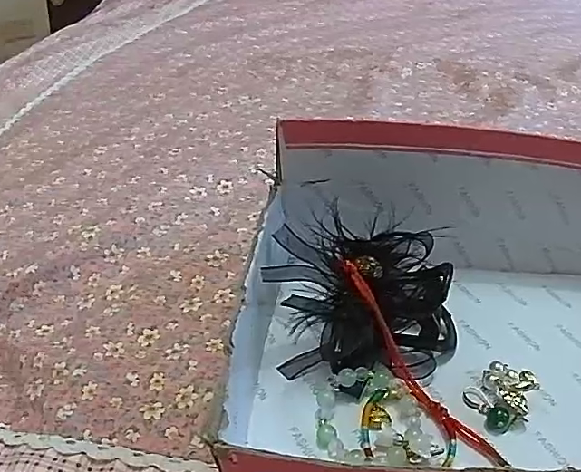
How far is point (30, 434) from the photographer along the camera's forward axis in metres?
0.227

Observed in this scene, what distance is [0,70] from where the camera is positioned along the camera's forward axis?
0.741 meters

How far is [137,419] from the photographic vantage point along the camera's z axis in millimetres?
230

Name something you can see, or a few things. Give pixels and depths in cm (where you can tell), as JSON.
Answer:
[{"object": "black feather hair ornament", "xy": [377, 279], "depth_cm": 24.3}, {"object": "pale green bead bracelet", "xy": [365, 424]}]

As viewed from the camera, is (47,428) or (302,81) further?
(302,81)

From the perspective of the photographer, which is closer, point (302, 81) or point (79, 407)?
point (79, 407)

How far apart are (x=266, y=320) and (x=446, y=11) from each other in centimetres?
78.4

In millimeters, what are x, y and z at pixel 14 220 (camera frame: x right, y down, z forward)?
(-202, -20, 371)

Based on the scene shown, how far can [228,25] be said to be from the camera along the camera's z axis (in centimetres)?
81.4

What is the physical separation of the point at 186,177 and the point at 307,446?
0.231 meters

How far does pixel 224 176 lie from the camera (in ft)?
1.280

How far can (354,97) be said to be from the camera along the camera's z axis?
0.513 metres

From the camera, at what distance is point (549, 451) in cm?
20.0

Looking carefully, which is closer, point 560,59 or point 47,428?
point 47,428

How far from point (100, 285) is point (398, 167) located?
0.174 m

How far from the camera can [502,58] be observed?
63.9 centimetres

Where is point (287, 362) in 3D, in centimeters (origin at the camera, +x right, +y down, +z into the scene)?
(-0.2, 5.8, 25.2)

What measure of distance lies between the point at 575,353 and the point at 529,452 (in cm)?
6.9
